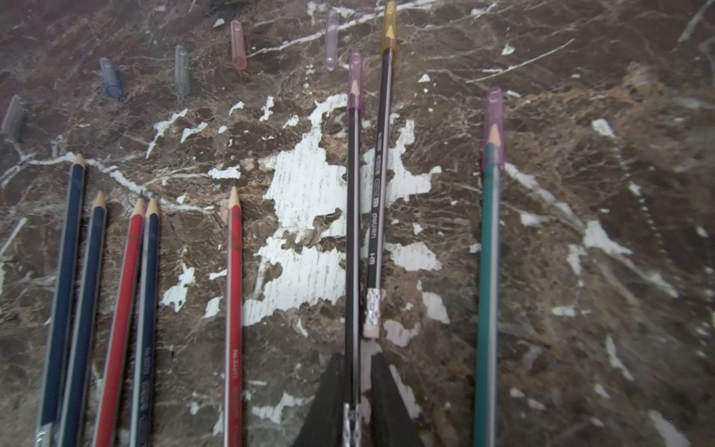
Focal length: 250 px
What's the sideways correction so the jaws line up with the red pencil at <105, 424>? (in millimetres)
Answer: left: 114
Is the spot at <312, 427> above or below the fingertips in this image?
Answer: below
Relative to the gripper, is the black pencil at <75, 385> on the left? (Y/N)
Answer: Y
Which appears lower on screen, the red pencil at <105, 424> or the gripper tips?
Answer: the red pencil at <105, 424>
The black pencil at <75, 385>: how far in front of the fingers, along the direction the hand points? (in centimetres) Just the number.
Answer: 1.3
